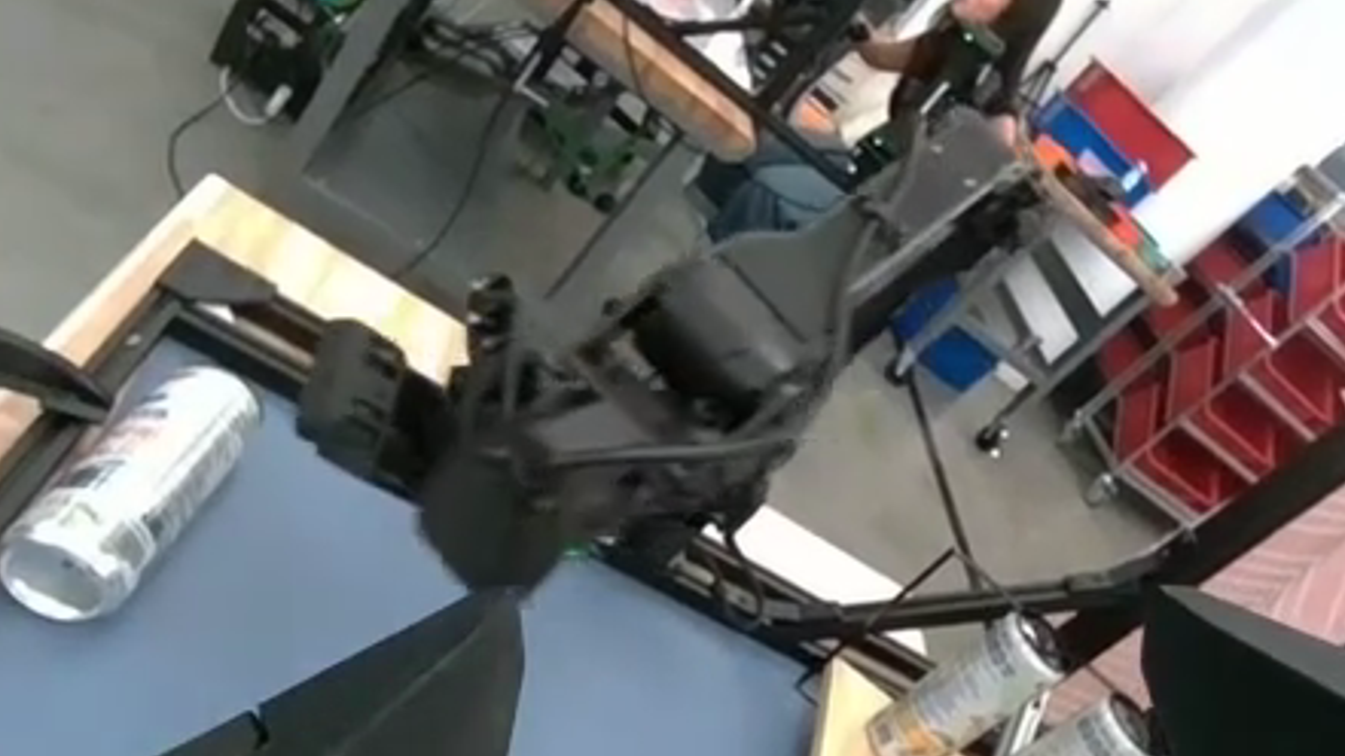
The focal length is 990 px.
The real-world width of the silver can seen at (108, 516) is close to 5.6 cm.
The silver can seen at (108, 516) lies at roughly 46.3 cm from the camera.
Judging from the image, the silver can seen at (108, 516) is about 16.0 cm long.
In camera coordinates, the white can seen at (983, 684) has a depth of 67.3 cm.
